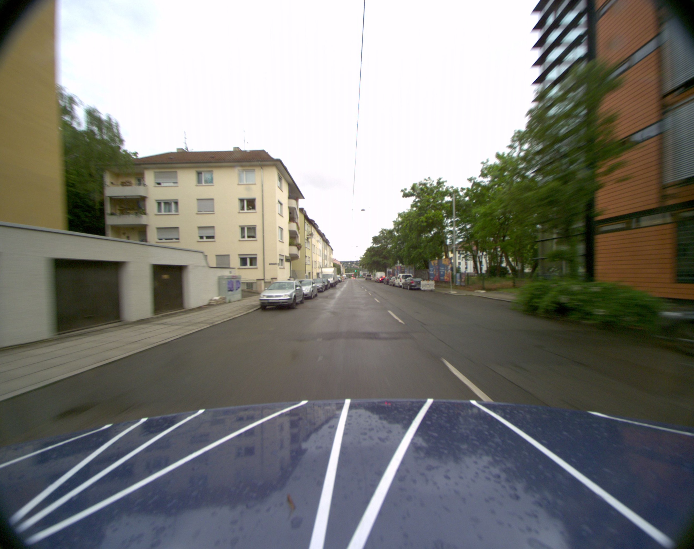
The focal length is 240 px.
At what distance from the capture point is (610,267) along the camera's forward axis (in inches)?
419

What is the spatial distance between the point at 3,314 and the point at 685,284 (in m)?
19.2

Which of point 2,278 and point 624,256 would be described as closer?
point 2,278

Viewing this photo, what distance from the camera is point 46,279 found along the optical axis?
6153 millimetres

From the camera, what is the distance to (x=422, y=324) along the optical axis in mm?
9776

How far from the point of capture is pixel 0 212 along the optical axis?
24.3 ft

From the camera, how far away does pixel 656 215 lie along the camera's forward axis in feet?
29.5

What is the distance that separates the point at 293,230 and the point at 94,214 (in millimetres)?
21542

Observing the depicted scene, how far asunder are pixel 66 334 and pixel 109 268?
2230mm

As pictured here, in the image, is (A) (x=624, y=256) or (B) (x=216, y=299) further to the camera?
(B) (x=216, y=299)

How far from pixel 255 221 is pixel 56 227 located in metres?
17.0

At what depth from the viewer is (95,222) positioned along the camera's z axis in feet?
94.6

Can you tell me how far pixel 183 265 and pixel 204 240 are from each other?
54.8 feet

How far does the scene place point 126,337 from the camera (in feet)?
23.3

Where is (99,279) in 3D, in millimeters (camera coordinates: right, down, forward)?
(-7833, 76, 7674)

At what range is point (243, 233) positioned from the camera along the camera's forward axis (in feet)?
84.6

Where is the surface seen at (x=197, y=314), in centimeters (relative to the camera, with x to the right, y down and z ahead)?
(-687, 169, 1111)

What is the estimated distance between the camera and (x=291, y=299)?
39.7ft

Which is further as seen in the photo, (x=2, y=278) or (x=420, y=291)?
(x=420, y=291)

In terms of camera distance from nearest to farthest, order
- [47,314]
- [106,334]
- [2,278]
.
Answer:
[2,278], [47,314], [106,334]

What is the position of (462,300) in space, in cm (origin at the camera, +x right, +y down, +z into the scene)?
(859, 173, 1837)

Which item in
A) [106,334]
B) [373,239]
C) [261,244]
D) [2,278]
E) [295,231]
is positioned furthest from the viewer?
[373,239]

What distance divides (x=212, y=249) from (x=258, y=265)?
5160 millimetres
